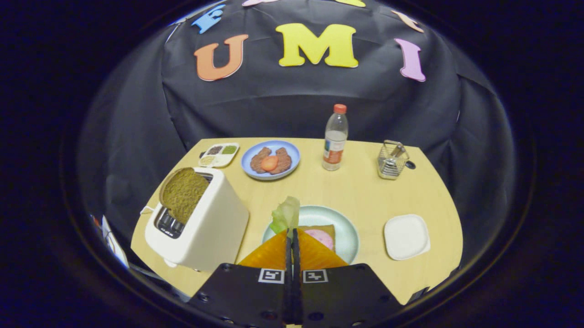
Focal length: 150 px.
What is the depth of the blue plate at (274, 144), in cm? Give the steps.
Physical span ≈ 20.9 cm
Edges: (242, 167), (299, 153)
Span in pixels = sqrt((299 - 242)^2 + (167 - 153)^2) = 59 px
Depth = focal length * physical span / span in pixels = 150 * 20.9 / 59 = 53.1 cm
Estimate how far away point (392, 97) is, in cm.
53.5
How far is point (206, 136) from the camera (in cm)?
76.3
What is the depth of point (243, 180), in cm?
44.9
